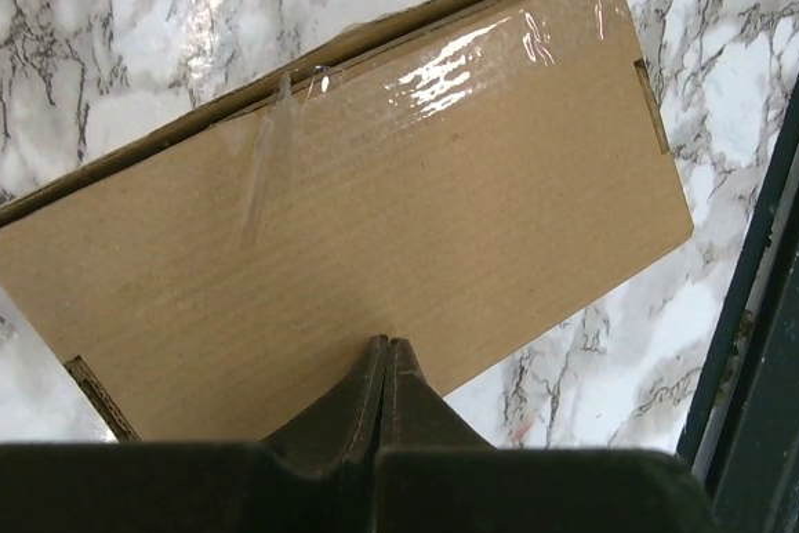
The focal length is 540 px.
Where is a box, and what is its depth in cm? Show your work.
Position in the image: (453, 176)
Edges: (73, 375), (648, 85)
Apparent size = sqrt((648 - 73)**2 + (375 - 85)**2) = 644 px
Actual size ~ 17.6 cm
Distance = focal length * actual size / apparent size = 540 * 17.6 / 644 = 14.8 cm
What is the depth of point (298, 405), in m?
0.146
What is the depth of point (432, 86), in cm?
14.2
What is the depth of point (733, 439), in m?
0.282
